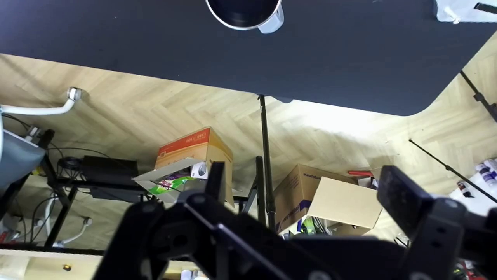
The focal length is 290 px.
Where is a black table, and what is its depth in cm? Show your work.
Pixel: (329, 70)
Endpoints: (32, 58), (471, 58)
Apparent span = 471 - 32 = 439 px
True span: about 95.7 cm
Depth = focal length * true span / apparent span = 290 * 95.7 / 439 = 63.2 cm
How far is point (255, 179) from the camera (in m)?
2.08
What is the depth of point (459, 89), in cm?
162.2
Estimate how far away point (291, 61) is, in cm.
63.1
